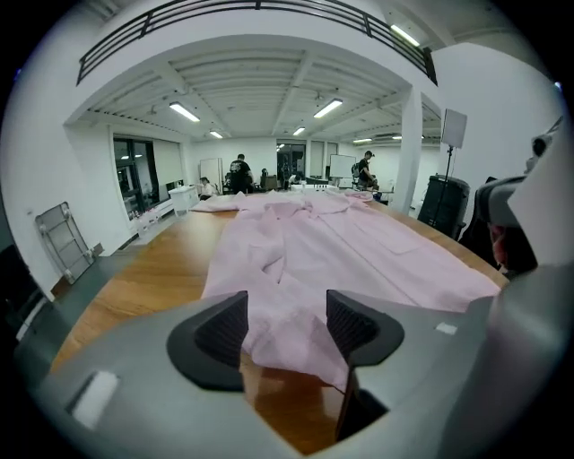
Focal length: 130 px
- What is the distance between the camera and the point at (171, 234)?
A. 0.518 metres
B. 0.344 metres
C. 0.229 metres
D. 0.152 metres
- B
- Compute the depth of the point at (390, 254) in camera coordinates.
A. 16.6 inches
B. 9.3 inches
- B
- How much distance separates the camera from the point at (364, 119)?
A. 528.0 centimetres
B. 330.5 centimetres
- B
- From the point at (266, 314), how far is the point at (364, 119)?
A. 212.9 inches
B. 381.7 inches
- A
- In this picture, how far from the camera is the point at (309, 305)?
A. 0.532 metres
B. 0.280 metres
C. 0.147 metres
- C
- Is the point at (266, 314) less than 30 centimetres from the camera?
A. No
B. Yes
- B
